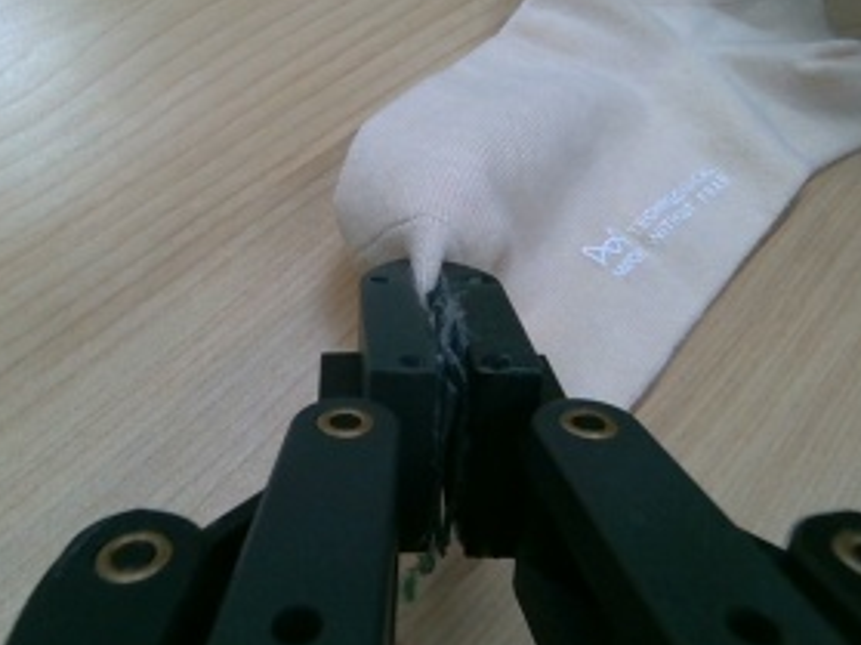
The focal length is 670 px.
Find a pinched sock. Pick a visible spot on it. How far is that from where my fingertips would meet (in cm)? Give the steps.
Where the fingertips would meet: at (415, 353), depth ≈ 11.4 cm
Pinched sock: at (590, 162), depth ≈ 14.7 cm
Forward = object depth - fingertip depth = 14.7 - 11.4 = 3.3 cm
Right of the fingertips ≈ 4.2 cm
Down from the fingertips ≈ -4.0 cm
Total distance = √(forward² + right² + down²) = √(3.3² + 4.2² + (-4.0)²) = 6.7 cm
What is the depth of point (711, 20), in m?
0.180
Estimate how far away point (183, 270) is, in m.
0.133
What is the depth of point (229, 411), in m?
0.119
